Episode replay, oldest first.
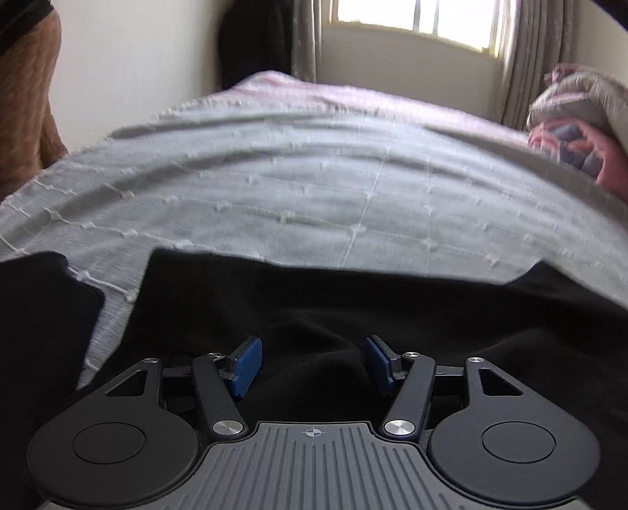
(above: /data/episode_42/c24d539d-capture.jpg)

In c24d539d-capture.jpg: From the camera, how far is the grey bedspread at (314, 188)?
The camera is 13.2 inches from the grey bedspread at (314, 188).
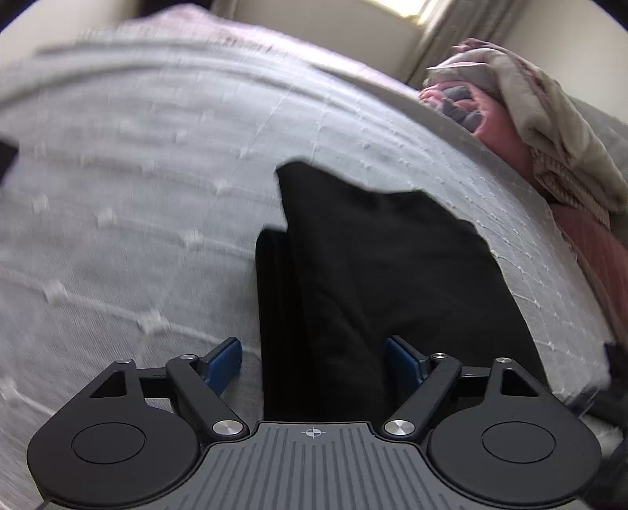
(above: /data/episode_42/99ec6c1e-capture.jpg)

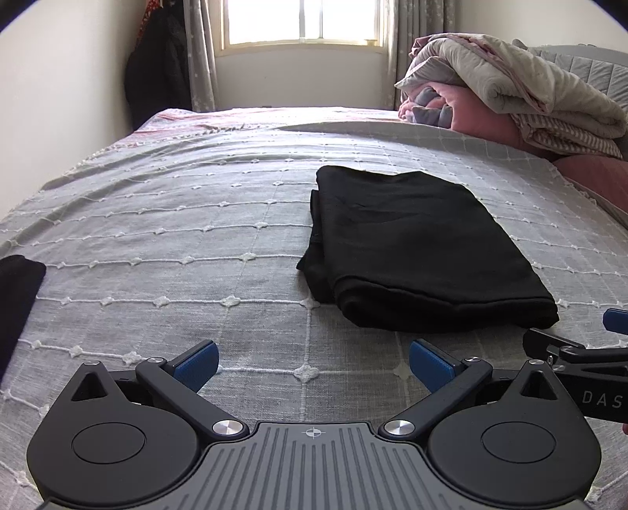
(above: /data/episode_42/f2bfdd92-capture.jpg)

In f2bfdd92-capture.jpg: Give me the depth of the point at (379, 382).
Close to 7.7 inches.
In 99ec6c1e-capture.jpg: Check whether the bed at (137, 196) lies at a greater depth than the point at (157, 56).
No
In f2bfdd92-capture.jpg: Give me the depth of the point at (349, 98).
Depth: 82.9 inches.
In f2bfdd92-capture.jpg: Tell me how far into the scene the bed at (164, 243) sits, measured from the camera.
The depth is 13.2 inches.
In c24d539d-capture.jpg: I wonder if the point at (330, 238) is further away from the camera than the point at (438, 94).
No
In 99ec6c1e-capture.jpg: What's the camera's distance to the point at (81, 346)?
4.6 inches from the camera.
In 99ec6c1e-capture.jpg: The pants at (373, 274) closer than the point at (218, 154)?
Yes
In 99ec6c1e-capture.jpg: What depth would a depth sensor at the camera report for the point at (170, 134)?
About 10.1 inches.
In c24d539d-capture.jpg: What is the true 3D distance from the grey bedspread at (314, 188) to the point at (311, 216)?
Roughly 2.4 inches in a straight line.
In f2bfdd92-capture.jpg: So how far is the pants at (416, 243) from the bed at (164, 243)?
approx 11.5 inches
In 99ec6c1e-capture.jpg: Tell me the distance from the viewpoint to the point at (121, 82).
That's 11.5 inches.
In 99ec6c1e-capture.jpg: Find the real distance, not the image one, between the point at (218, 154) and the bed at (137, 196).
It comes to 3.9 inches.
